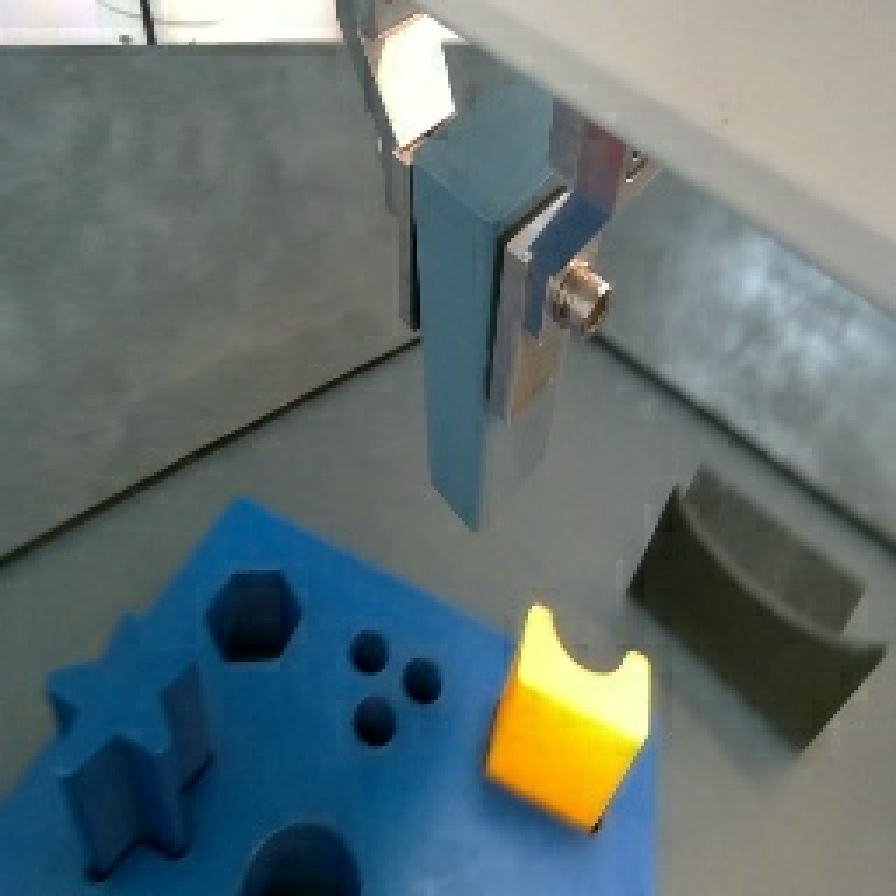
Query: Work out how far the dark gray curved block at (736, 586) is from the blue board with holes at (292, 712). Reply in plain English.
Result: They're about 255 mm apart.
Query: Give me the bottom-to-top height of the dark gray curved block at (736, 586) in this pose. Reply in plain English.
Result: It stands 65 mm high.
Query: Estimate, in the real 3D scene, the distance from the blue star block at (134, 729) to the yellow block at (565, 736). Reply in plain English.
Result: Somewhere around 145 mm.
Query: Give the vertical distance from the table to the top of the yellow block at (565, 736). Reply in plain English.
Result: Its top is 100 mm up.
